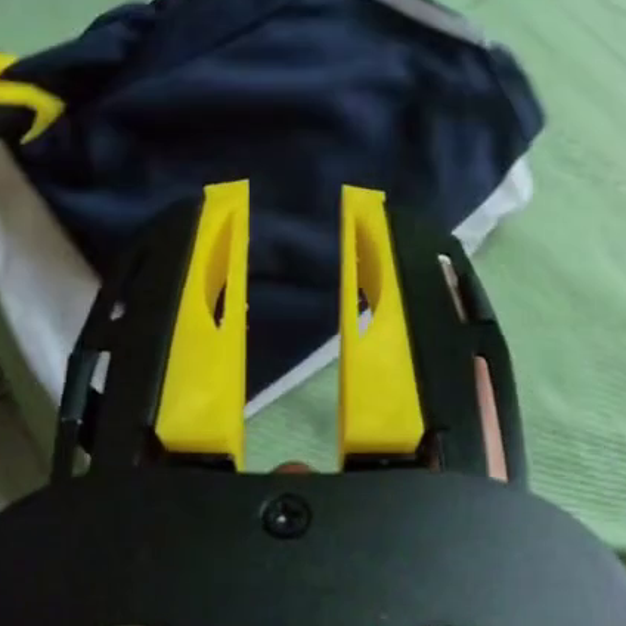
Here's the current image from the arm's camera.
How far does point (485,154) lie from the point of view of this shot? In mm, please. Just the number. Answer: 234
Depth to point (89,5), please. In mm, please. Just the number. Answer: 280
How far do you reckon point (601,353) is from point (552,492)? In mm, please. Just the number. Answer: 112
Looking from the camera, how much further away is point (8,446) than point (552,492)? In mm, please. Just the number. Answer: 378
What's the distance to point (535,318) from the camera position? In mm, please. Just the number. Answer: 282
Compute the depth of point (518,353) in camera coordinates. In mm, please. Just the number. Answer: 277
